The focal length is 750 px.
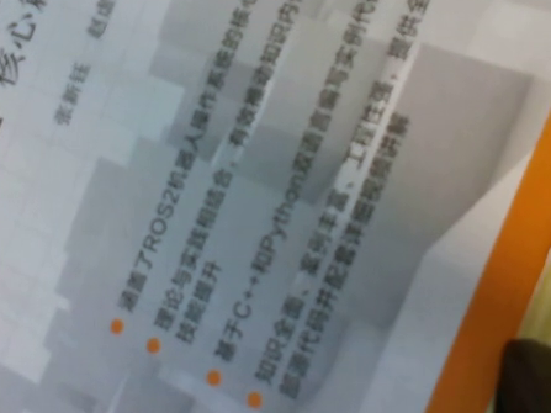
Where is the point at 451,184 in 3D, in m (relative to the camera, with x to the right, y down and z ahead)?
(0.030, -0.004, 0.128)

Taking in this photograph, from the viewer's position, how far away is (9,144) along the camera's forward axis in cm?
14.9

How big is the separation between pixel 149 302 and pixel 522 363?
66 millimetres

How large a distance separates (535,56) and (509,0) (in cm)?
1.1

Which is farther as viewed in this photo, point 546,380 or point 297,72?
point 297,72

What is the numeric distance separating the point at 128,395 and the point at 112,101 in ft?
0.18

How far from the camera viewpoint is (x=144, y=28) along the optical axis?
0.472 ft

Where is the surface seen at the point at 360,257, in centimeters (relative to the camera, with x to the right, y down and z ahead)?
(1.5, 0.9, 13.0)

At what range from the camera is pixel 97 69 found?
0.478ft

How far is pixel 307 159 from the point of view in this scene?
13.4 centimetres

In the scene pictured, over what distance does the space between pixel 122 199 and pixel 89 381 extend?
0.04m

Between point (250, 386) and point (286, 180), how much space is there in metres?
0.04

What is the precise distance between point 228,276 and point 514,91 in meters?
0.06

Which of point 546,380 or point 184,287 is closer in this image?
point 546,380

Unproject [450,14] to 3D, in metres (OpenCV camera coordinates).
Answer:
(0.030, -0.033, 0.130)

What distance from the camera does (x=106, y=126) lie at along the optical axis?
0.14 metres

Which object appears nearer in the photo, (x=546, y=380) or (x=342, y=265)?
(x=546, y=380)

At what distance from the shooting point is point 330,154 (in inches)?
5.22

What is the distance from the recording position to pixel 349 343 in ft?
0.42

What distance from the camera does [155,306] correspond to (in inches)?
5.44

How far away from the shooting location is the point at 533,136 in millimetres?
126
